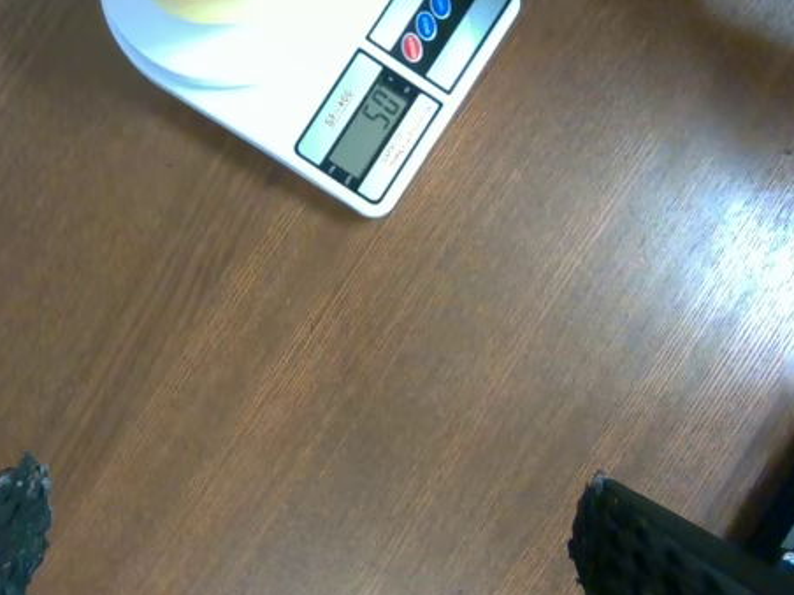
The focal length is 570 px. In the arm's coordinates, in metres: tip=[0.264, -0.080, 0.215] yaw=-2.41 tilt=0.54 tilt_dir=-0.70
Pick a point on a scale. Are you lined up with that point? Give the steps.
Scale: pixel (332, 79)
Where the gripper would land: (352, 392)
Offset right in the image ≈ -0.010 m
Offset up in the image ≈ 0.170 m
Image right, in the arm's axes = (cos(yaw), sin(yaw)) = (cos(-2.41), sin(-2.41)) = (-0.744, -0.668)
Image up, in the arm's axes = (-sin(yaw), cos(yaw)) = (0.668, -0.744)
Move = offset right × image right + offset up × image up = -0.010 × (-0.744, -0.668) + 0.170 × (0.668, -0.744) = (0.121, -0.120) m
New position = tip + move = (0.264, -0.080) + (0.121, -0.120) = (0.385, -0.200) m
Distance to move = √(0.121² + (-0.120)²) = 0.170 m
Lined up (within 0.02 m)? 0.170 ≥ 0.02, so no
